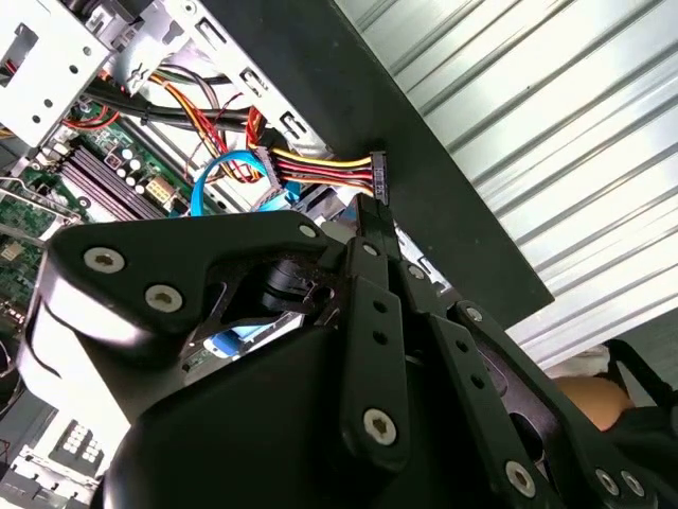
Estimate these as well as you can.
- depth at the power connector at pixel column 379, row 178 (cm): 16.0
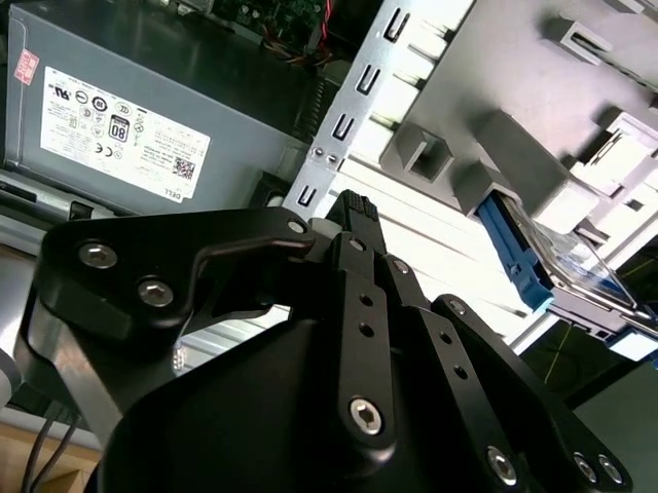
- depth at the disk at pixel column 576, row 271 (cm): 27.0
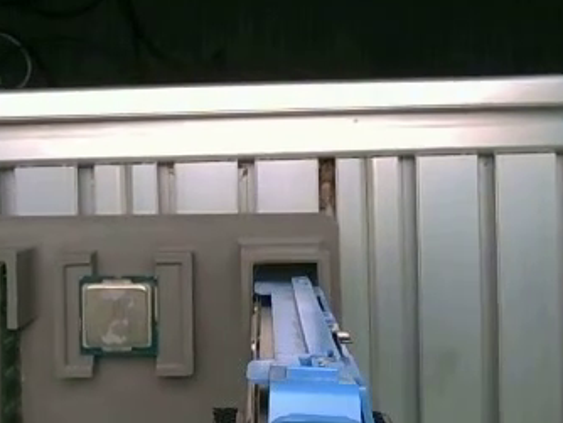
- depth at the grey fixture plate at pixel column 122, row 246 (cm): 32.0
